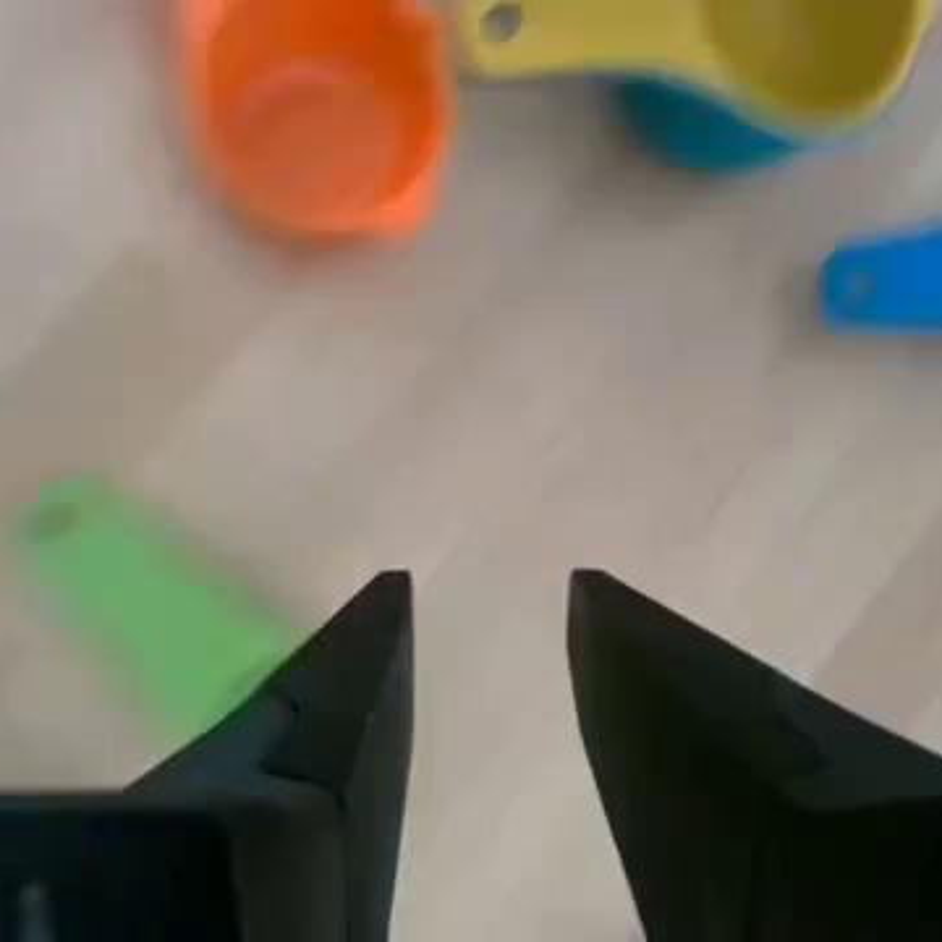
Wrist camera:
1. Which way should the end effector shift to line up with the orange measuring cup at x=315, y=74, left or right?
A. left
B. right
A
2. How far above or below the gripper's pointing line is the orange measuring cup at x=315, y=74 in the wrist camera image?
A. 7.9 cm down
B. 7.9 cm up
B
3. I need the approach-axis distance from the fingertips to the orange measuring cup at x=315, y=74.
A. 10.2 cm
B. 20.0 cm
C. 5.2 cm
B
